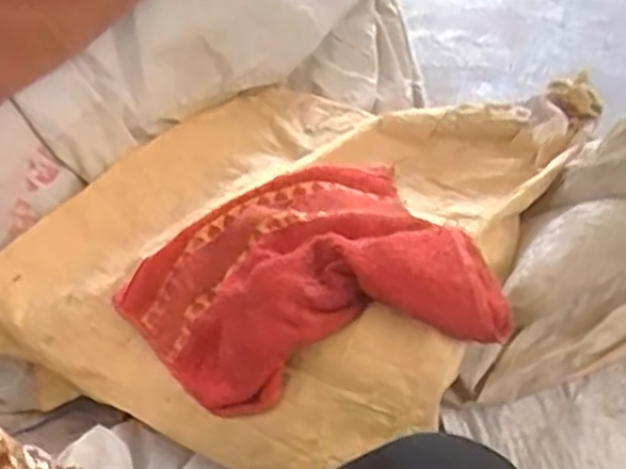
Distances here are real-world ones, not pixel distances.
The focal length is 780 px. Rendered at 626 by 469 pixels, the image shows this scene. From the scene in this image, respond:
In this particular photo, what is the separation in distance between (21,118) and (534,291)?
1.952 ft

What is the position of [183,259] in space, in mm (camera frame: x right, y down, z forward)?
(-115, 23, 696)

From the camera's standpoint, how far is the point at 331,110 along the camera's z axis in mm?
1009

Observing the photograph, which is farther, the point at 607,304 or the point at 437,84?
the point at 437,84

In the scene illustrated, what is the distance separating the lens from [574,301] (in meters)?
0.625

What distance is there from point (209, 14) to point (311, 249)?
47.3 centimetres

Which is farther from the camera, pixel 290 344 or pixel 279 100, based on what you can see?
pixel 279 100

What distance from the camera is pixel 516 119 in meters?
0.780

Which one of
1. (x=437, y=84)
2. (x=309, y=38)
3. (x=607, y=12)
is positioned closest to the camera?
(x=309, y=38)

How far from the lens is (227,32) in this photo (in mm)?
992

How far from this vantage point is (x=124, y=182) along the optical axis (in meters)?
0.937

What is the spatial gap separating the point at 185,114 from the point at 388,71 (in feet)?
1.282

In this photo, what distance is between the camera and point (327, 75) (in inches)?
43.94

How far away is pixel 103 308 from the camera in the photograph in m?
0.732

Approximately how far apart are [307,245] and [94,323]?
0.788 feet

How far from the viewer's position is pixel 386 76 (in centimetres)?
124.6

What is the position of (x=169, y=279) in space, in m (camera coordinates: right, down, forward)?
(-0.130, 0.041, 0.702)

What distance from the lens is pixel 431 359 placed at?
0.561 meters

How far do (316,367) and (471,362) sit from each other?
0.386 ft

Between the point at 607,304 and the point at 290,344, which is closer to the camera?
the point at 290,344

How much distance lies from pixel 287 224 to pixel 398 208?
11.9 cm

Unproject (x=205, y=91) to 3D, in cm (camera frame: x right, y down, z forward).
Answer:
(-13.6, -18.0, 99.6)

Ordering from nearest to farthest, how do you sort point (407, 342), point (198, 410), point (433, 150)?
point (407, 342) → point (198, 410) → point (433, 150)
